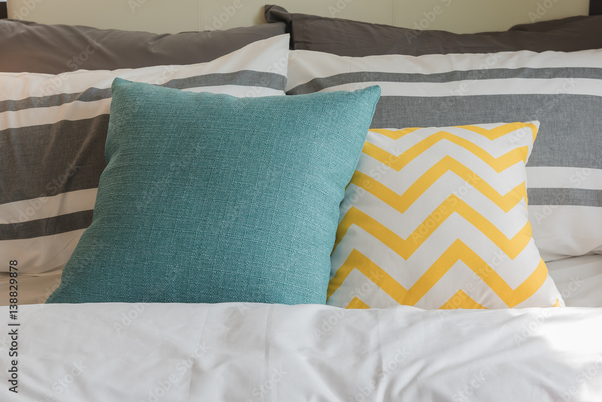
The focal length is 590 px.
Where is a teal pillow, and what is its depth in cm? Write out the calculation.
Location: (218, 196)
Opposite edges: (47, 302), (365, 136)
Span in pixels = √((365 − 47)² + (302 − 136)²) = 359 px
Actual span ≈ 55.6 cm
Depth = focal length × actual span / span in pixels = 590 × 55.6 / 359 = 91.4 cm
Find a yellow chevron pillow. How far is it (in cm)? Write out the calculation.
Location: (441, 222)
Opposite edges: (333, 251), (526, 201)
Span in pixels = √((526 − 333)² + (251 − 201)²) = 199 px
Actual span ≈ 33.2 cm
Depth = focal length × actual span / span in pixels = 590 × 33.2 / 199 = 98.4 cm
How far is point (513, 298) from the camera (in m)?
0.943
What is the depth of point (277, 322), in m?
0.759
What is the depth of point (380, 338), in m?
0.735
